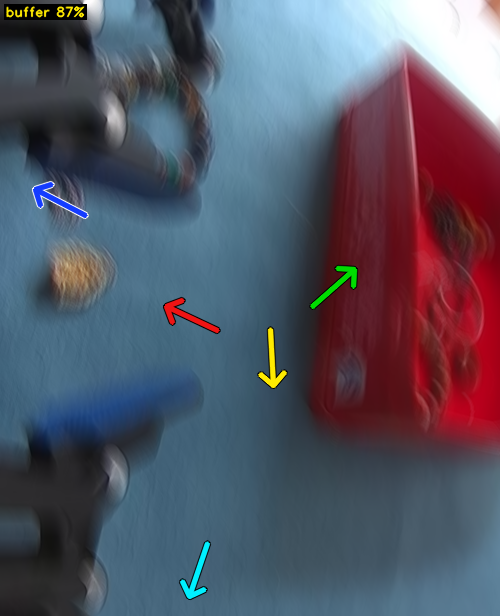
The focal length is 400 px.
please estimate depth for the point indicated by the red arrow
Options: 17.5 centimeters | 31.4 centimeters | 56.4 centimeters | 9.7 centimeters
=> 17.5 centimeters
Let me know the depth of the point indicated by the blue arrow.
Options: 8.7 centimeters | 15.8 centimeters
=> 15.8 centimeters
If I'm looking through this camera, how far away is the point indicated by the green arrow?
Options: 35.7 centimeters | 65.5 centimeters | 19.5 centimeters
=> 19.5 centimeters
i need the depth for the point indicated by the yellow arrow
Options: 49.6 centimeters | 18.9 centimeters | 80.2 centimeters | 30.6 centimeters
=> 18.9 centimeters
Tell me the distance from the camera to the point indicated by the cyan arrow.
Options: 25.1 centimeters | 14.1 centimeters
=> 14.1 centimeters
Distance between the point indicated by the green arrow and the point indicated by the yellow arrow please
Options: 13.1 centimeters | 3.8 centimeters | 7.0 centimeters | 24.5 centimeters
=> 7.0 centimeters
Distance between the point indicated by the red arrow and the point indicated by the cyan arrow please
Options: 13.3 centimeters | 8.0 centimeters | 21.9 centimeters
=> 13.3 centimeters
